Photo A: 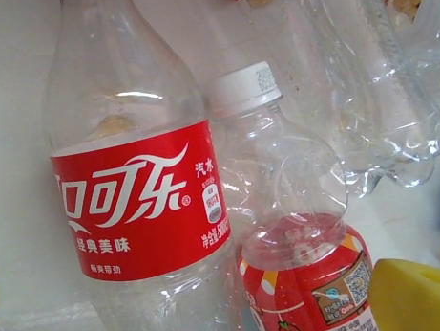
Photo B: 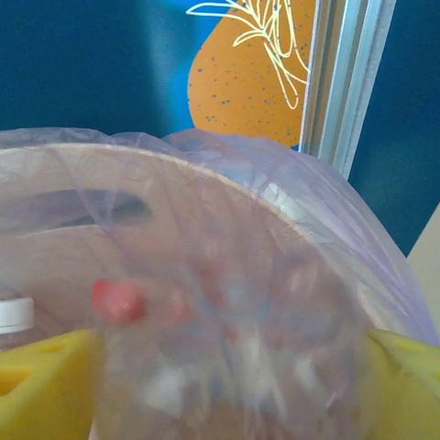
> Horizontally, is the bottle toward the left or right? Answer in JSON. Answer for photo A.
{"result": "left"}
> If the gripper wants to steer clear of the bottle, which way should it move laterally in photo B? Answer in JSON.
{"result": "right"}
